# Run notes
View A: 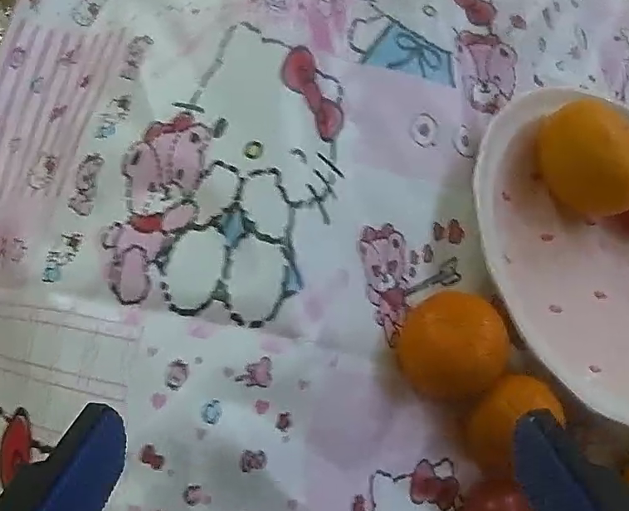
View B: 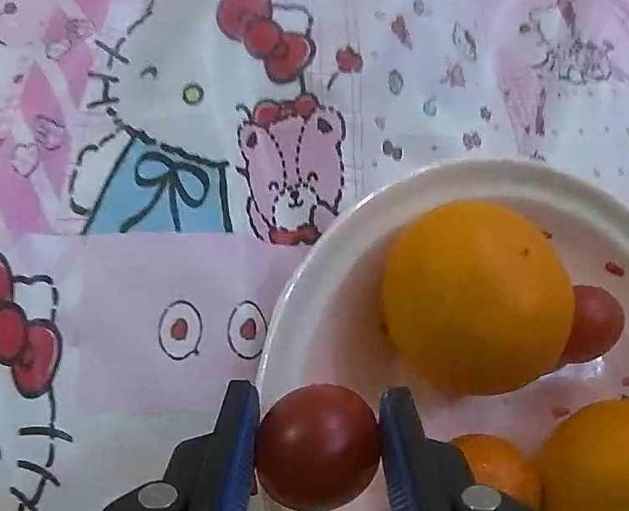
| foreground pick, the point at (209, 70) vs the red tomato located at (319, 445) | The red tomato located at (319, 445) |
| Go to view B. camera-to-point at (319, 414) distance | 111 millimeters |
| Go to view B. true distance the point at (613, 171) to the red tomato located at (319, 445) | 196 millimeters |
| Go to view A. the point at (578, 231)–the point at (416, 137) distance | 107 millimeters |
